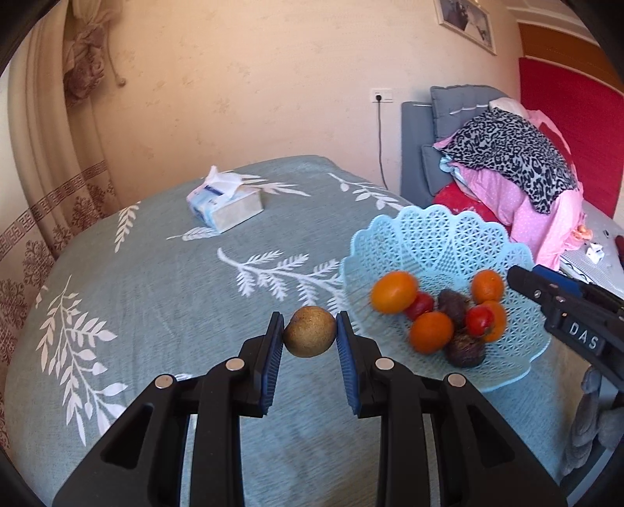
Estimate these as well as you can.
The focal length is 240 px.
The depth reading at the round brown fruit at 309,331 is 11.0 cm.
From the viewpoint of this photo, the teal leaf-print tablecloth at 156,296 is 26.7 cm away.
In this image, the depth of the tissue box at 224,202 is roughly 34.9 cm.
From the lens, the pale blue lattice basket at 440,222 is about 25.6 cm away.
